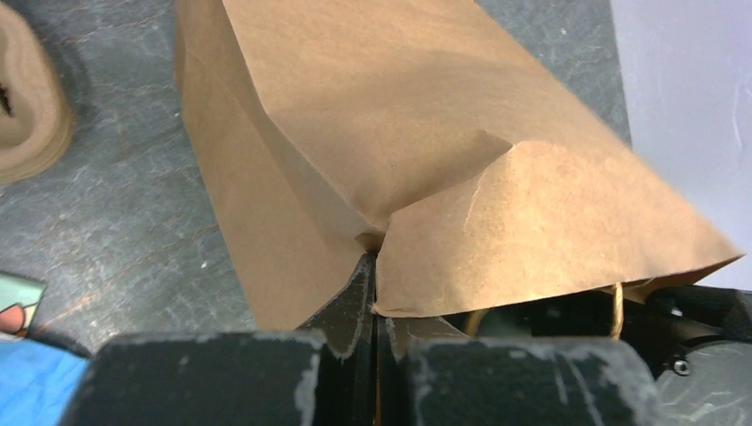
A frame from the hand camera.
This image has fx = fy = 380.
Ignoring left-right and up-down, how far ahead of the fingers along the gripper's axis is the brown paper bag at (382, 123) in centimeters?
2.2 cm

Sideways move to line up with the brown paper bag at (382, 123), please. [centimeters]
Right by 0.2 cm

